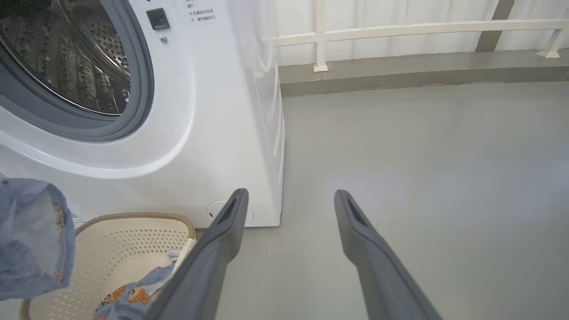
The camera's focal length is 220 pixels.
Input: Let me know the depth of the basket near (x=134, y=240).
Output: approx. 495 mm
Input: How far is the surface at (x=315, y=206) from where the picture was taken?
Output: approx. 577 mm
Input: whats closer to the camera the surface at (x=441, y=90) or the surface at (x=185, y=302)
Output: the surface at (x=185, y=302)
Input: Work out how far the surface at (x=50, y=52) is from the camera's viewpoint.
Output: approx. 485 mm
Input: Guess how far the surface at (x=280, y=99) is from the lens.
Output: approx. 673 mm
